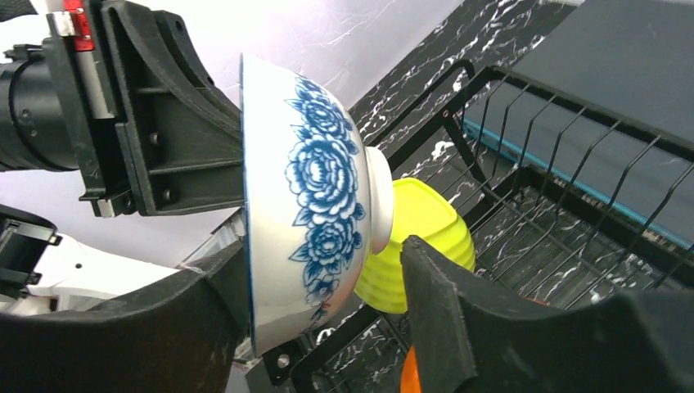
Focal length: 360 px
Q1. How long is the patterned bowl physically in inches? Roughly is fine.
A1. roughly 3 in

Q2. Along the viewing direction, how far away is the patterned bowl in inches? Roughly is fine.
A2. roughly 4 in

